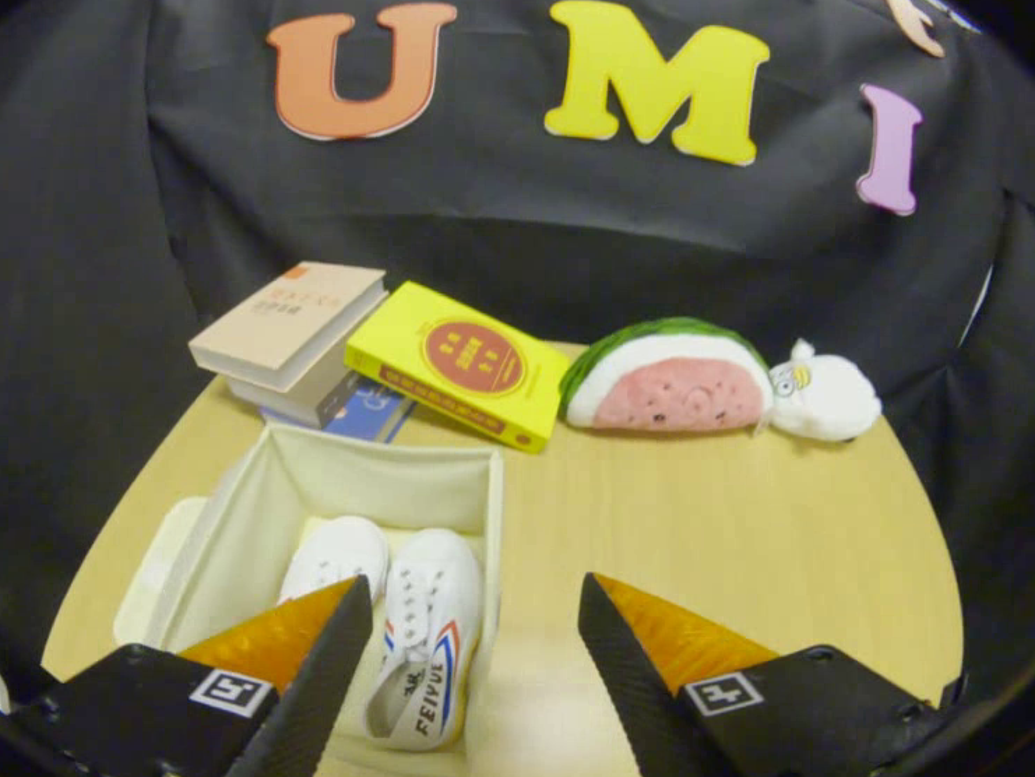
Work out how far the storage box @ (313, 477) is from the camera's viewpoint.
384 mm
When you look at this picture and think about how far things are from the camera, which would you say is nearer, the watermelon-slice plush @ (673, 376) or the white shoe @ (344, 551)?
The white shoe
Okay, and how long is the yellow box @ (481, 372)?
273 mm
